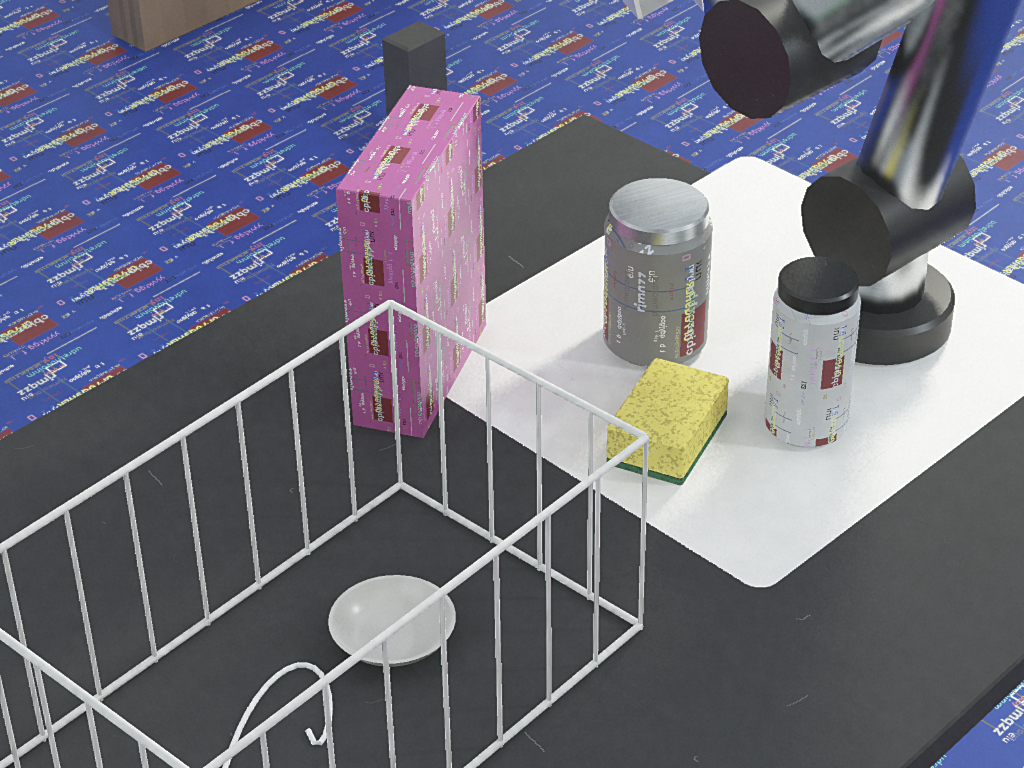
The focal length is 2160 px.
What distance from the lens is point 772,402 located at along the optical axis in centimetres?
165.7

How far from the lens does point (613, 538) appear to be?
158.8cm

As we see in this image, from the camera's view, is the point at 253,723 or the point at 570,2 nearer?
the point at 253,723

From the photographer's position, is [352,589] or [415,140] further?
[415,140]

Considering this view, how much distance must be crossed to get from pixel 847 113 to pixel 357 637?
82.07 inches

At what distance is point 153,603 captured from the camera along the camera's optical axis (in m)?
1.54

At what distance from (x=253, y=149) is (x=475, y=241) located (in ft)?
5.47

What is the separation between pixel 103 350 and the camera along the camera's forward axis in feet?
9.59

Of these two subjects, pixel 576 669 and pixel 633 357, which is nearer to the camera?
pixel 576 669

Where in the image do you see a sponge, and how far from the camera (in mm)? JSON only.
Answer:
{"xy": [670, 419], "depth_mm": 1636}

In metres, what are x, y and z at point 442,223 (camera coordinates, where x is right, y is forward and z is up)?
(-0.053, 1.631, 0.121)

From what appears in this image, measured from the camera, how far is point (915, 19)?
1.58 meters

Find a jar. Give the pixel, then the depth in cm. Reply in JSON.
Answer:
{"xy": [812, 351], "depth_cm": 160.4}

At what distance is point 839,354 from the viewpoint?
1.61 meters

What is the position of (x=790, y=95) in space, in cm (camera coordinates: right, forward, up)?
(20.7, 160.2, 21.4)

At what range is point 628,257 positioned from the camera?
66.47 inches

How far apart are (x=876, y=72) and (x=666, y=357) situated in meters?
1.88

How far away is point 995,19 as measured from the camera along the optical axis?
154.3cm

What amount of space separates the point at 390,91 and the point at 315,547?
66.91 inches
